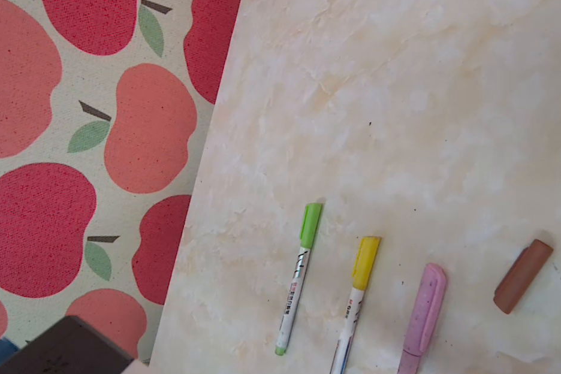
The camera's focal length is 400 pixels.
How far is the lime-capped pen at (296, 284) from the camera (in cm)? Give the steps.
Physical size: about 14.1 cm
Endpoints: (280, 355), (315, 202)
Size in the image = sqrt((315 - 280)^2 + (355 - 202)^2) = 157 px
Depth = focal length * physical size / size in the image = 400 * 14.1 / 157 = 35.9 cm
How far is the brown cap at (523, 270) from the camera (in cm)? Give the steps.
Physical size: about 4.2 cm
Endpoints: (499, 308), (543, 242)
Size in the image = sqrt((543 - 499)^2 + (308 - 242)^2) = 79 px
Depth = focal length * physical size / size in the image = 400 * 4.2 / 79 = 21.3 cm
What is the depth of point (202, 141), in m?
0.686
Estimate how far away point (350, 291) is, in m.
0.325
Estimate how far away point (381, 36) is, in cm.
35.9
